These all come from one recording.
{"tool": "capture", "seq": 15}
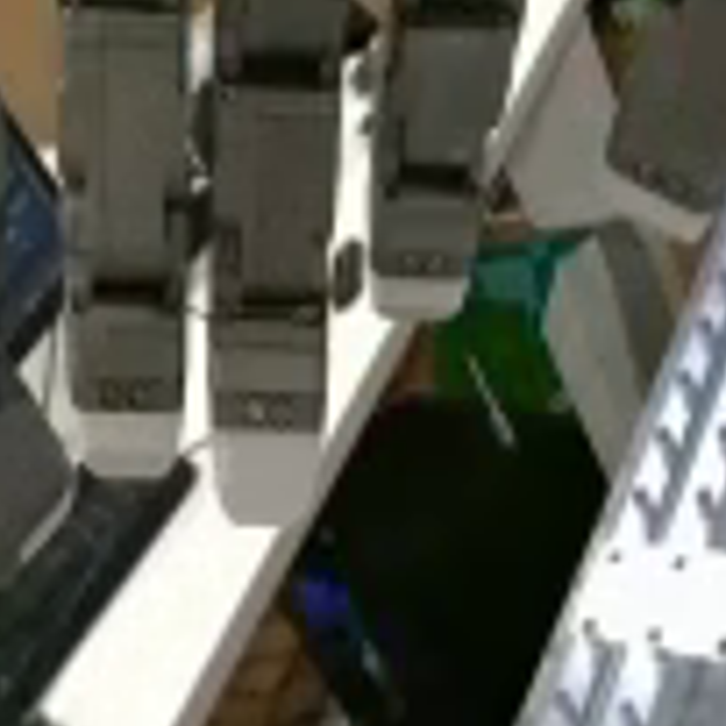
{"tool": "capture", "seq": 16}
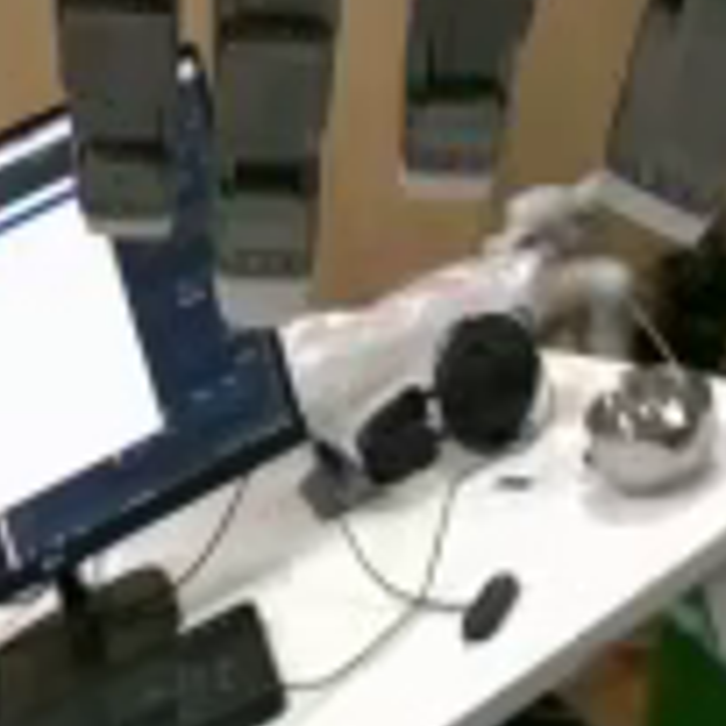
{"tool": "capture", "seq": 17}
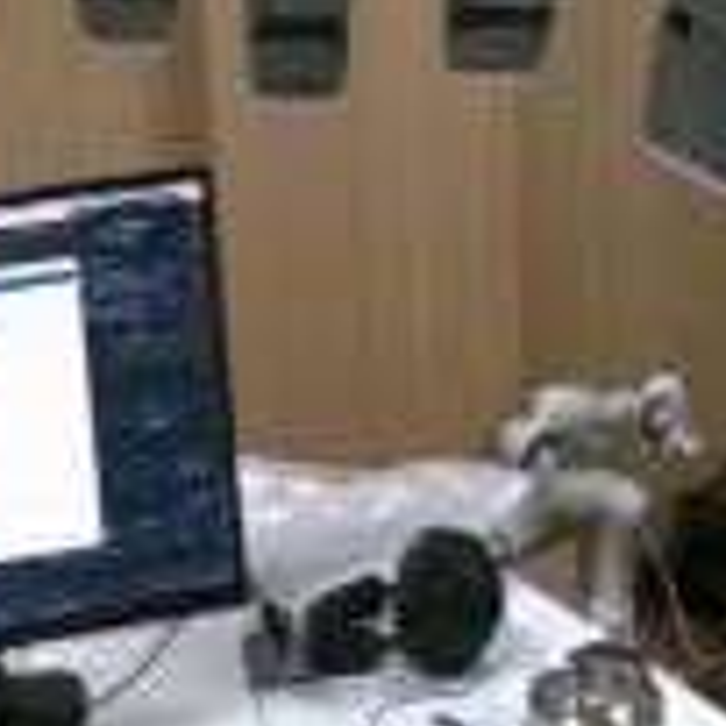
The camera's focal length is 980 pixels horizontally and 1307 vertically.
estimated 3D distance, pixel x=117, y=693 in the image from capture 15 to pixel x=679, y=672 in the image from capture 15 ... 16 in
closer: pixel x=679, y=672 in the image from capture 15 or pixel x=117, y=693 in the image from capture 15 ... Pixel x=679, y=672 in the image from capture 15
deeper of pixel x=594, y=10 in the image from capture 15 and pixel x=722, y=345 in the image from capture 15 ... Pixel x=594, y=10 in the image from capture 15
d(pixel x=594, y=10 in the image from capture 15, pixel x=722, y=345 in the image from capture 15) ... 93 in
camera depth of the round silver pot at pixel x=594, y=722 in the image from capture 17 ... 32 in
